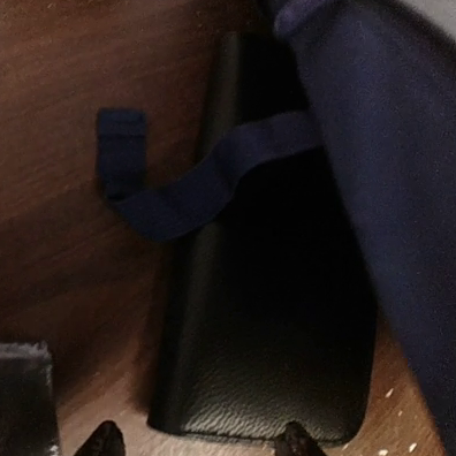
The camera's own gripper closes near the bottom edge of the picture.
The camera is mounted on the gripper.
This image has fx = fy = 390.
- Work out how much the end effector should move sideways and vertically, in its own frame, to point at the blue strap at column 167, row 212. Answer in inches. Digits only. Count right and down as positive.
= [-0.6, -1.1]
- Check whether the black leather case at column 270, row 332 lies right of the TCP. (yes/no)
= Yes.
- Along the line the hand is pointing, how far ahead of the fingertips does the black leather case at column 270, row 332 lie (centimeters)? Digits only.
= 7.0
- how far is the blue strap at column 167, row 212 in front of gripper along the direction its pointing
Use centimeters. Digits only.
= 9.7
